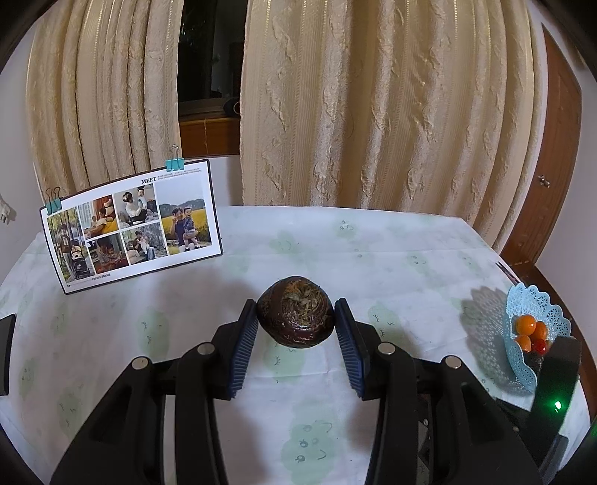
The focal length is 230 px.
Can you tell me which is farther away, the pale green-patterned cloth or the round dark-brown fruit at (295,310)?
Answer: pale green-patterned cloth
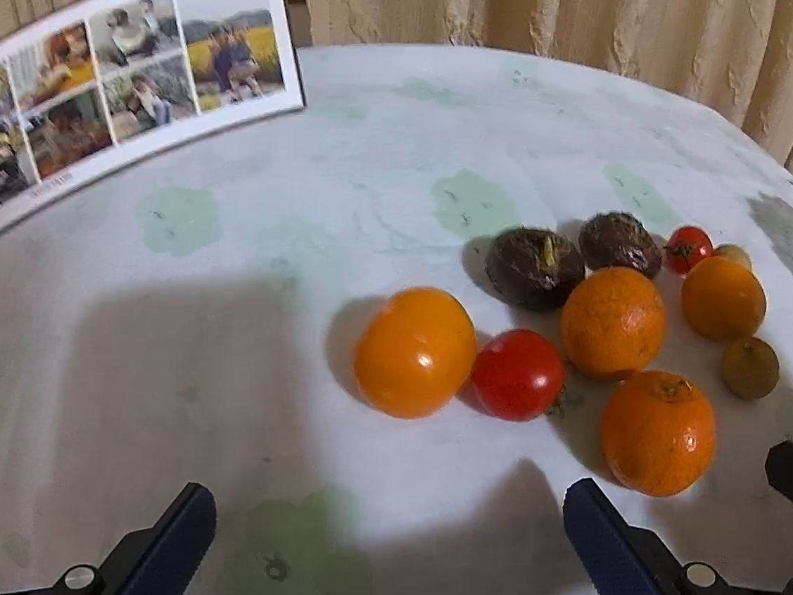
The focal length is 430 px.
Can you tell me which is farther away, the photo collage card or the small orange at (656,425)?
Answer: photo collage card
